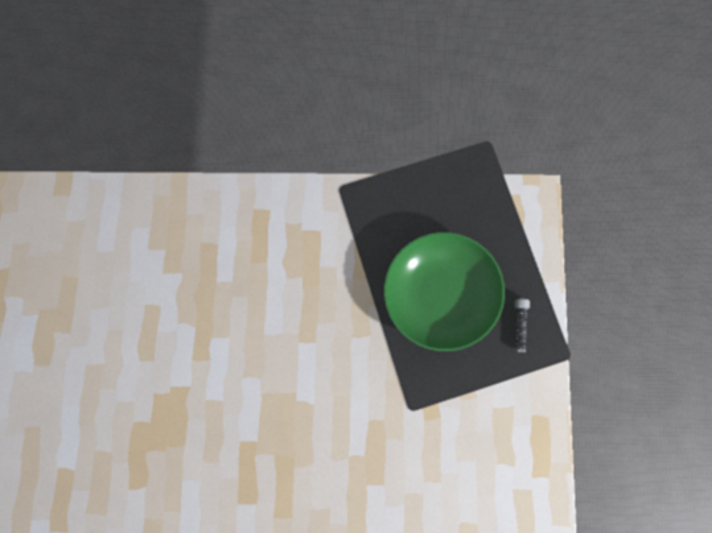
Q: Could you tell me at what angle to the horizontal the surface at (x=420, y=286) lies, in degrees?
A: About 2 deg.
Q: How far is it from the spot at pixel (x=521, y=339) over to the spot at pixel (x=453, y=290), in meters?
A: About 0.135 m.
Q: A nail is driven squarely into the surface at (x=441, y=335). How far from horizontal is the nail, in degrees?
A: About 55 deg.
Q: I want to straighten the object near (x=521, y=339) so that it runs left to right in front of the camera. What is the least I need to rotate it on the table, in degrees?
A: About 86 deg.
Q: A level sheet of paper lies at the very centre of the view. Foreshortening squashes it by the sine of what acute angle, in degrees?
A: About 77 deg.
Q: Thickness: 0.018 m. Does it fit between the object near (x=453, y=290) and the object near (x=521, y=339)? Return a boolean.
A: True
